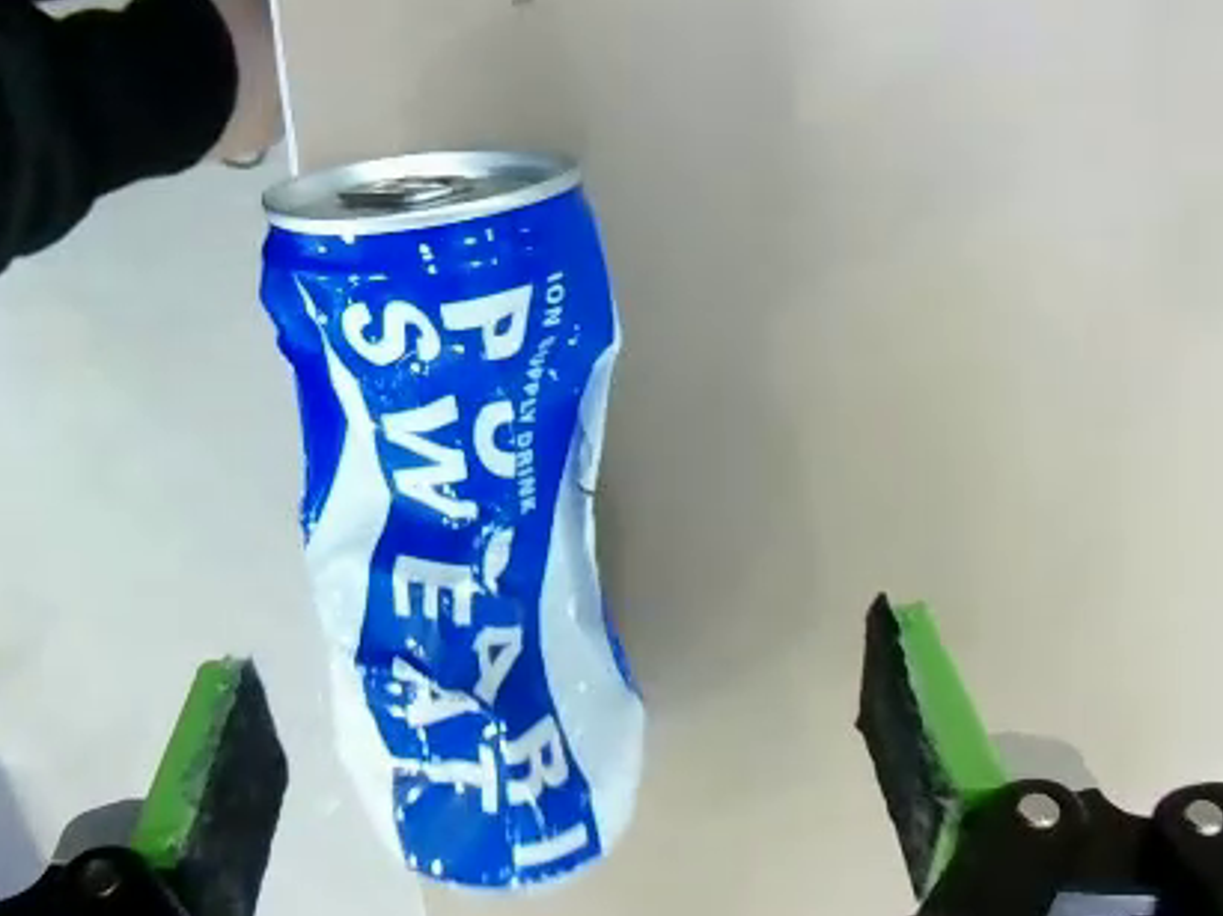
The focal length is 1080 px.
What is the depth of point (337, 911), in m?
1.454
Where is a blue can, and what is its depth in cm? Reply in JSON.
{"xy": [456, 510], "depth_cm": 16.6}
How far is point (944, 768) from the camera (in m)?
0.104
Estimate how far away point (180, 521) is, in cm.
128.8
